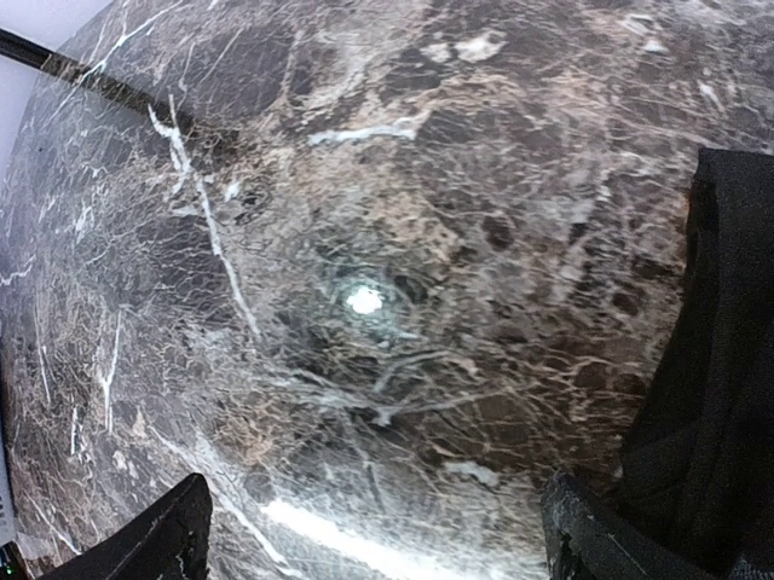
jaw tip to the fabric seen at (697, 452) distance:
3.1in.
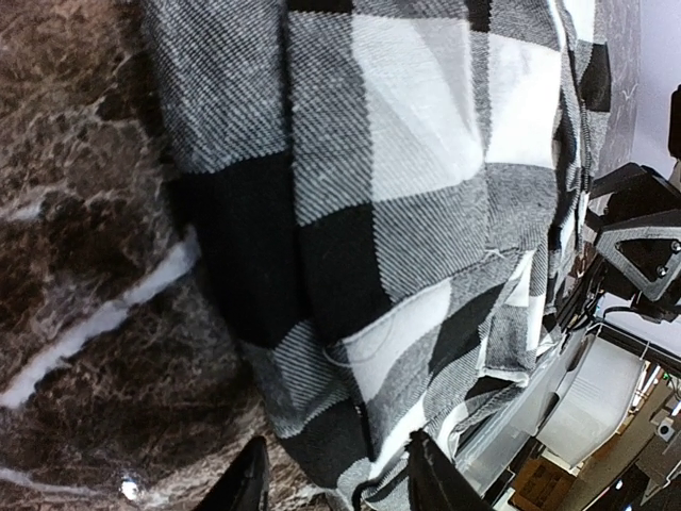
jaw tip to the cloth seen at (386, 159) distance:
3.0in.
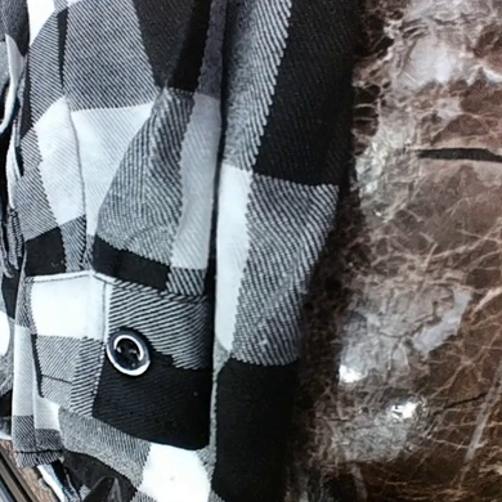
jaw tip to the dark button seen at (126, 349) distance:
1.6in.
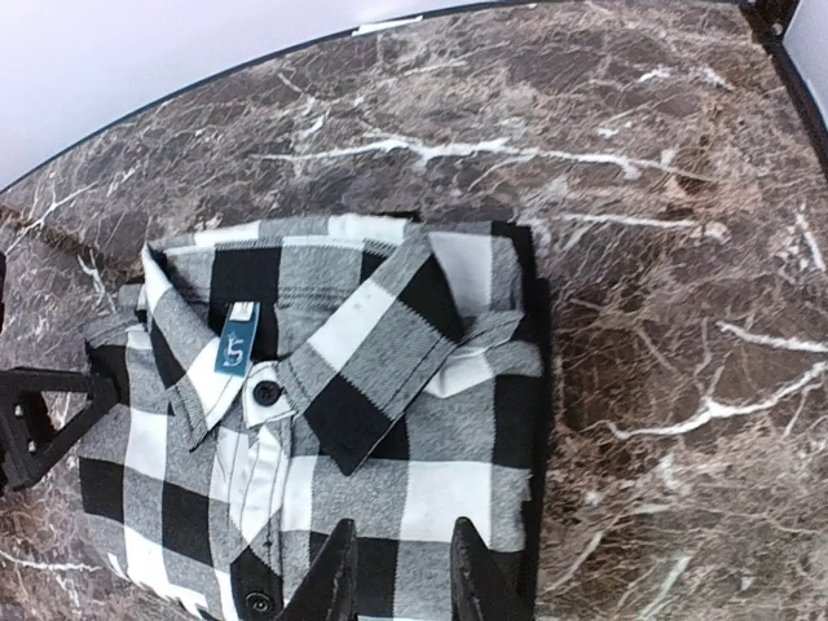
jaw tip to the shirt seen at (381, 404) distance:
3.2in.
